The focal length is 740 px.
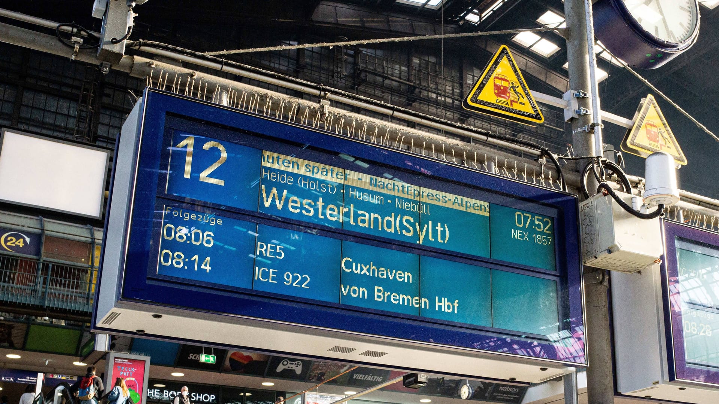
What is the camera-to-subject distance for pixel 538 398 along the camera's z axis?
1788 centimetres

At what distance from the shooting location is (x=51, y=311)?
12992 millimetres

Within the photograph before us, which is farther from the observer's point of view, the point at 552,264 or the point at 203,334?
the point at 552,264

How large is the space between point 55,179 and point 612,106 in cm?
1701

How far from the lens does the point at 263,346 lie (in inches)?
217

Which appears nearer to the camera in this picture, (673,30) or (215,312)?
(215,312)

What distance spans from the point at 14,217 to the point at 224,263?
1129 cm

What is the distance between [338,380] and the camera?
17.3m

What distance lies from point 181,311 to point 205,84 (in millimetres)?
2082

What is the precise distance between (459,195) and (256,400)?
12.3 metres

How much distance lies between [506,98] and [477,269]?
2.12m

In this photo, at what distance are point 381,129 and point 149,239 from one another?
2753mm

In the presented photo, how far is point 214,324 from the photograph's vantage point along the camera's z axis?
16.3 ft

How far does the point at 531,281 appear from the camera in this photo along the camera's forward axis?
6336 millimetres

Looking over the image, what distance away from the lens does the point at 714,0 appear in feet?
65.5

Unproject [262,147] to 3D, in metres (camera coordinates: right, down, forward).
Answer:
(-0.73, -0.41, 5.57)

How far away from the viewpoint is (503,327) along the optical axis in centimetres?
599

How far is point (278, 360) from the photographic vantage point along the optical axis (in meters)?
16.2

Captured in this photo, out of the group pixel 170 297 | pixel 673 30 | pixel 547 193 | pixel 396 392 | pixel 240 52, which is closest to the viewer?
pixel 170 297

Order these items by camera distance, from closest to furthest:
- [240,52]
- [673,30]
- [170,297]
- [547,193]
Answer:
1. [170,297]
2. [240,52]
3. [547,193]
4. [673,30]

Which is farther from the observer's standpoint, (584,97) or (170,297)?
(584,97)

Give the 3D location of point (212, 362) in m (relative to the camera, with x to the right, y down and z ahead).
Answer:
(-3.06, 3.34, 15.38)

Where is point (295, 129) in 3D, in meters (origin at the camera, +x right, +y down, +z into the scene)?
(-0.50, -0.56, 5.75)
